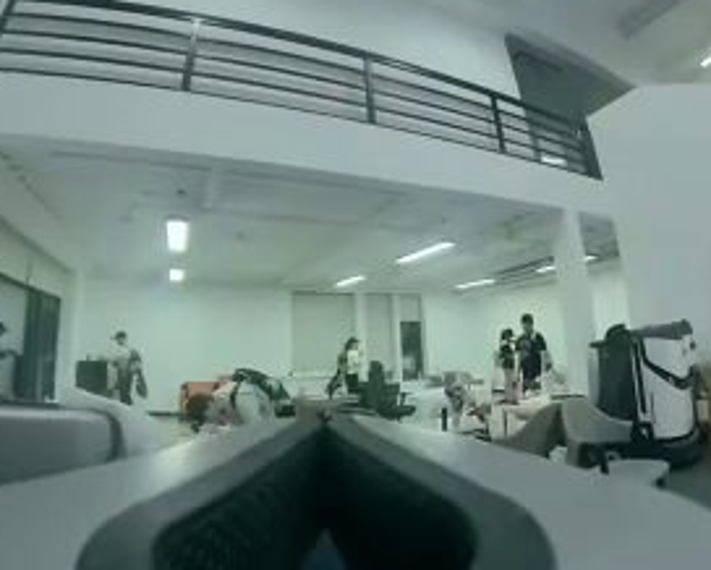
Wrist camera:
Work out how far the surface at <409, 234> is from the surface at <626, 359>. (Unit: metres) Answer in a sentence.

In the real scene, the surface at <409, 234> and the surface at <626, 359> are separated by 3.17 metres, point to point.

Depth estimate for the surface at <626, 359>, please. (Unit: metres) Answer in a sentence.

Looking through the camera, the surface at <626, 359> is about 2.87 metres away.

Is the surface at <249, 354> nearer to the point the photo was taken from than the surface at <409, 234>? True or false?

false

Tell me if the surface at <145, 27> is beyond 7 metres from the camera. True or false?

false

